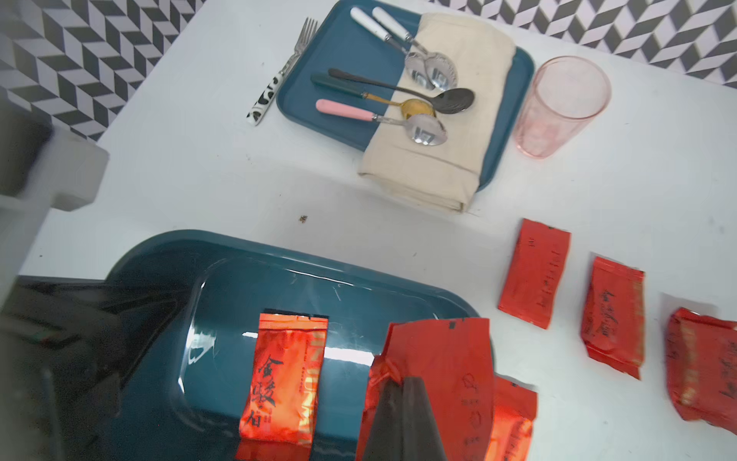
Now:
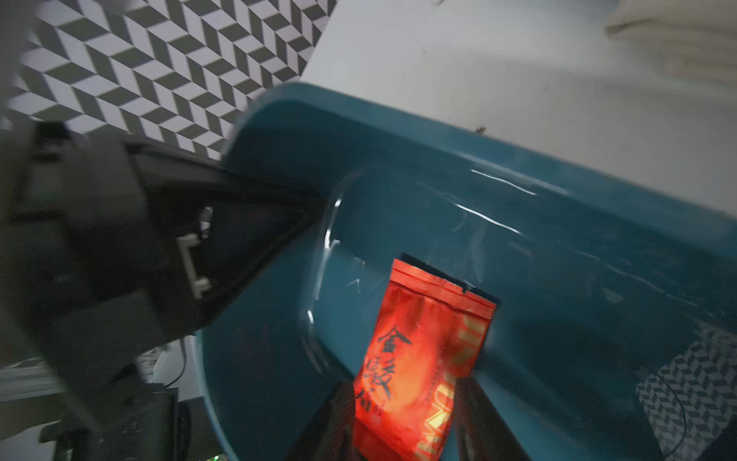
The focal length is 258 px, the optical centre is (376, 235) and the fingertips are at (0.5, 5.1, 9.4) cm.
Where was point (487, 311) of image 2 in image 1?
[324, 324]
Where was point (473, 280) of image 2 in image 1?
[313, 310]
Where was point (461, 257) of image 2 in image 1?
[302, 299]
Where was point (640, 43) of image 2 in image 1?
[373, 181]
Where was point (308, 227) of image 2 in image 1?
[178, 311]
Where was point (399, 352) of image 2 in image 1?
[275, 372]
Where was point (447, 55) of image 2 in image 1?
[268, 165]
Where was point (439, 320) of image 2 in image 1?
[298, 340]
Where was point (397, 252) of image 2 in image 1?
[259, 309]
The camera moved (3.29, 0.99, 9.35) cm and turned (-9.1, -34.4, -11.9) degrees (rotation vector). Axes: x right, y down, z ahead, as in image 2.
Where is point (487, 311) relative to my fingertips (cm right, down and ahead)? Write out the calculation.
Same point in image 1: (324, 324)
Lens distortion: small, but non-square pixels can throw off triangulation
Estimated depth ≈ 11.3 cm
Right of the camera ≈ 4.9 cm
Down from the camera ≈ 3.1 cm
Offset = (right, down, depth) - fingertips = (4.9, 3.1, 11.3) - (0.5, 5.1, 9.4) = (4.4, -2.0, 1.9) cm
Is that point where the fingertips would close? no
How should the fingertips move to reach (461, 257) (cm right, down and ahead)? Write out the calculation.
Same point in image 1: (302, 299)
Lens distortion: small
With the camera's turn undone = (302, 299) rotated by (9.1, 34.4, 11.9) degrees = (454, 256)
Shift in x = 454 - 461 = -7 px, too small to triangulate
Estimated depth ≈ 12.7 cm
Right of the camera = (x - centre x) * depth / focal length = (461 - 376) * 12.7 / 258 = 4.2 cm
Down from the camera = (y - centre y) * depth / focal length = (257 - 235) * 12.7 / 258 = 1.1 cm
Offset = (right, down, depth) - fingertips = (4.2, 1.1, 12.7) - (0.5, 5.1, 9.4) = (3.7, -4.0, 3.3) cm
Is that point where the fingertips would close? no
